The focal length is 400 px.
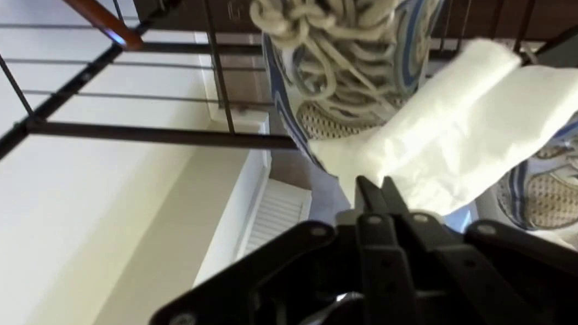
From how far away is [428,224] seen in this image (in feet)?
0.408

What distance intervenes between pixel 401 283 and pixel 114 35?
0.421 m

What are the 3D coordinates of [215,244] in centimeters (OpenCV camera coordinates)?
(-21.4, 24.2, 119.8)

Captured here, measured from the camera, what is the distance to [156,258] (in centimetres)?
109.4

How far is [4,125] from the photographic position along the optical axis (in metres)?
0.697

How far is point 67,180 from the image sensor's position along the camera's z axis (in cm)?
83.7

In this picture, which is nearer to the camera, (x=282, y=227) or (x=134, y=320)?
(x=134, y=320)

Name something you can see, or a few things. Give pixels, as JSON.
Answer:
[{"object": "napkin", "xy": [461, 136]}]

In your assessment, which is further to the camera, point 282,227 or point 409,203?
point 282,227

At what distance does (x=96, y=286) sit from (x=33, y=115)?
0.716 metres

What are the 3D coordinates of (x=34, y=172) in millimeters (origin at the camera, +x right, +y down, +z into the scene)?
(-463, 18, 754)

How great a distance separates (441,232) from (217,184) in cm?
123.1

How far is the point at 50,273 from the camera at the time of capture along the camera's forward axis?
824 mm

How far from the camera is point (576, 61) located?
7.78 inches

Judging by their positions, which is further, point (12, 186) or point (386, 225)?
point (12, 186)

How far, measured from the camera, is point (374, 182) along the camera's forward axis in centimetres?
15.9

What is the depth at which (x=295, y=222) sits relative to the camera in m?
1.726

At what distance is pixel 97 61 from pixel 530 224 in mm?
453
